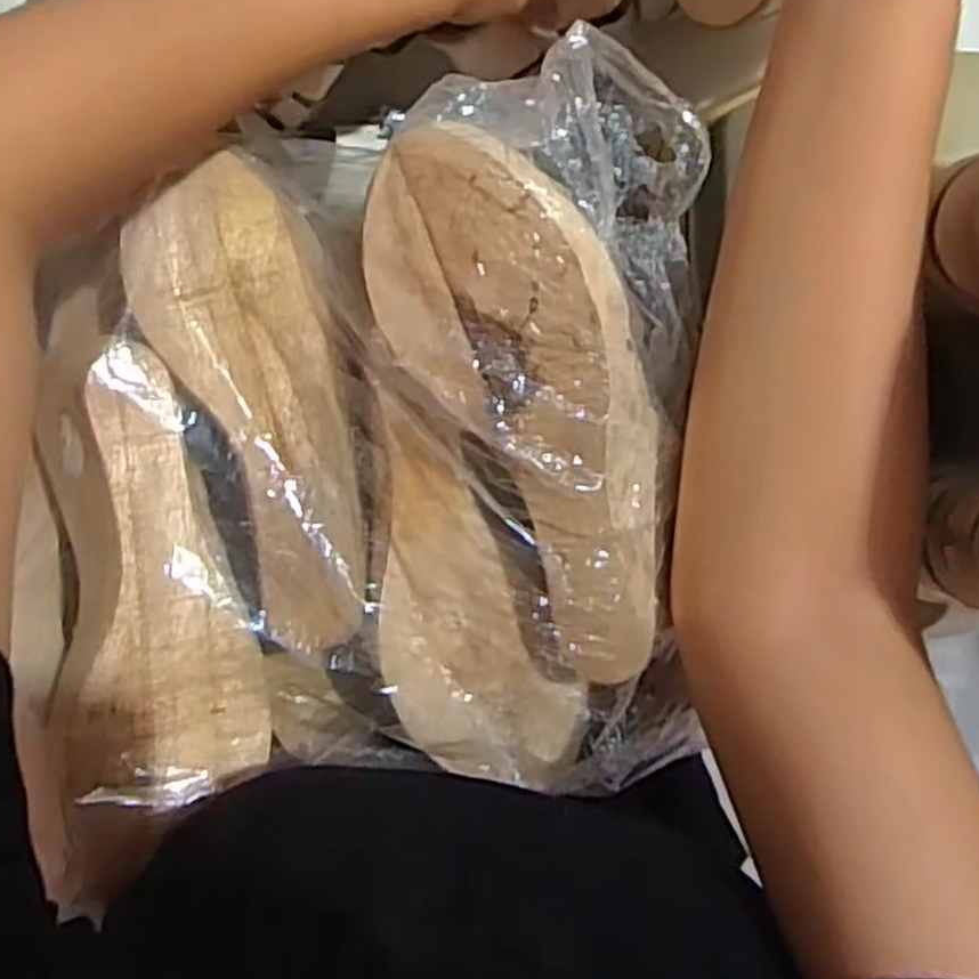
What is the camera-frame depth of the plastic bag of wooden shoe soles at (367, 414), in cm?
33.6
